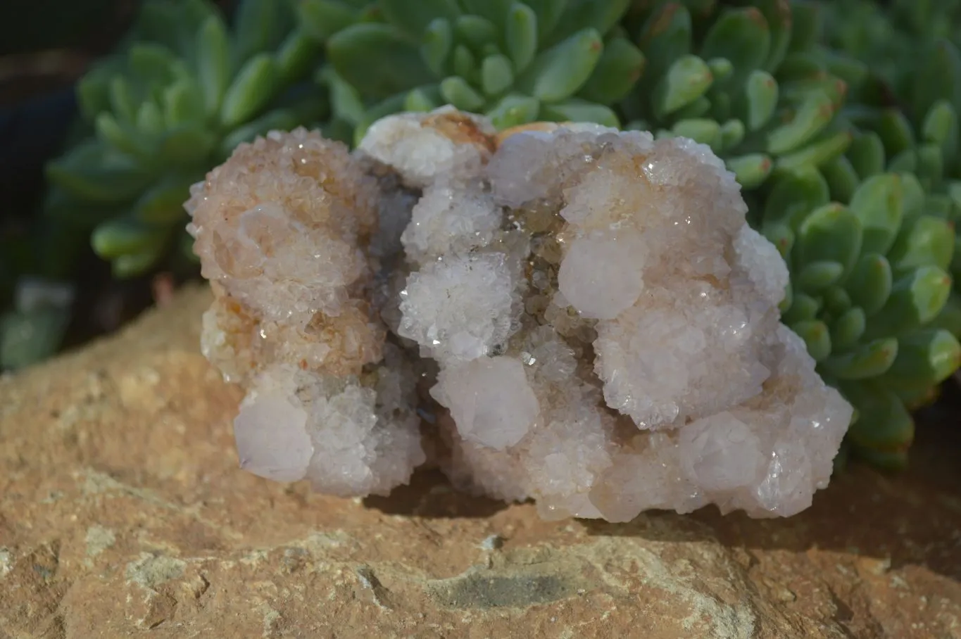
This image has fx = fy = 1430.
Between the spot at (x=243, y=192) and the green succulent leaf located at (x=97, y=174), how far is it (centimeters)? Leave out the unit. 7.9
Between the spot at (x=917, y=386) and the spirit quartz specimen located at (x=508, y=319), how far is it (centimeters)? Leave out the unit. 8.0
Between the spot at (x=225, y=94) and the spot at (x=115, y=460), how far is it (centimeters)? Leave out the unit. 7.8
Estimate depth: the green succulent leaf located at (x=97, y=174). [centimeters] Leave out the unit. 27.8
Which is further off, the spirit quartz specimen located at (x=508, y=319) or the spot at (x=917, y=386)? spot at (x=917, y=386)
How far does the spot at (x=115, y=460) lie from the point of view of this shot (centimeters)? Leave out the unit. 23.3
